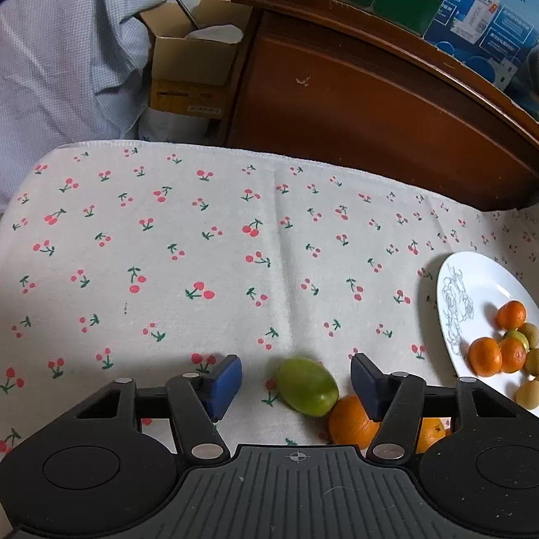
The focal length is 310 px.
Prompt: Does the green fruit located at 307,387 fit in 0.09 m of space side to side?
Response: yes

Prompt: Need the closer of the plate located at 476,282 and the orange located at 349,420 to the camera.
Response: orange

Prompt: From the camera, how far is the green fruit located at 307,387? (in meters)
Response: 0.154

Prompt: Where along the depth axis is the dark wooden headboard located at 381,116, counting from the camera? (in meters)
Response: 0.302

